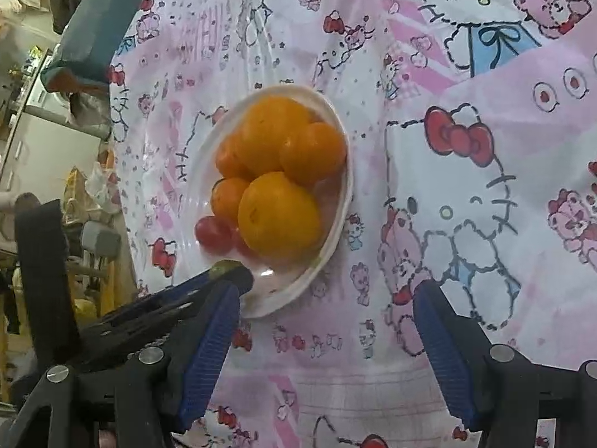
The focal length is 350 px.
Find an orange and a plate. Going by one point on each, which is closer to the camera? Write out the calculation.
Orange: at (278, 219), depth ≈ 21.9 cm
Plate: at (278, 285), depth ≈ 25.5 cm
Depths: 21.9 < 25.5
Answer: orange
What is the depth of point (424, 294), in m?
0.106
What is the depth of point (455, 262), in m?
0.178
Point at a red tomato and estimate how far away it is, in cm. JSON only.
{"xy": [213, 234], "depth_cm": 29.7}
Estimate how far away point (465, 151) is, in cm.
19.0
